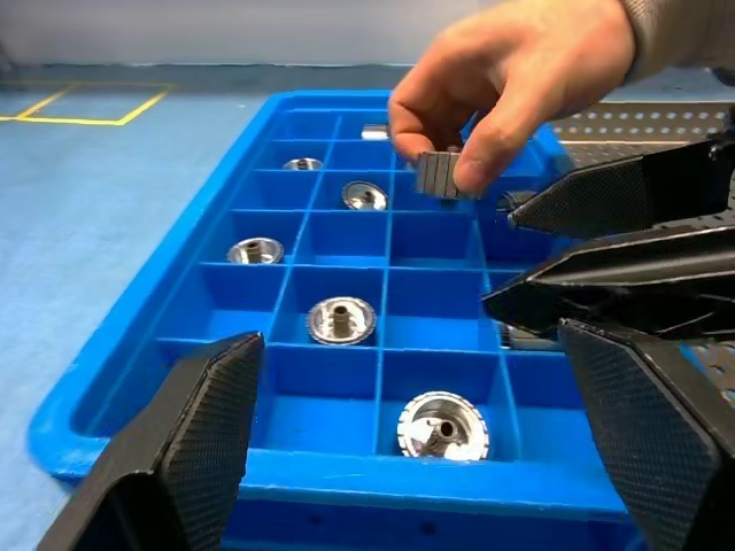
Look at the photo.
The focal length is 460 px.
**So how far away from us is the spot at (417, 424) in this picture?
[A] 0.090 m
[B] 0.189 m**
[B] 0.189 m

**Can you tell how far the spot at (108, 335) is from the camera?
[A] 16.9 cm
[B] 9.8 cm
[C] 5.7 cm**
[A] 16.9 cm

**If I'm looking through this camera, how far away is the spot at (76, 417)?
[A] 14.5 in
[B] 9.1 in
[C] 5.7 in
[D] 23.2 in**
[C] 5.7 in

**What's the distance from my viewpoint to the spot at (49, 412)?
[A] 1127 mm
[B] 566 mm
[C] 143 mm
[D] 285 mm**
[C] 143 mm

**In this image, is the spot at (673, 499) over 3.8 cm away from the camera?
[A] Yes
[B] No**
[A] Yes

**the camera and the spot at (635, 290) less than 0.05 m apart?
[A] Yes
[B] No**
[B] No

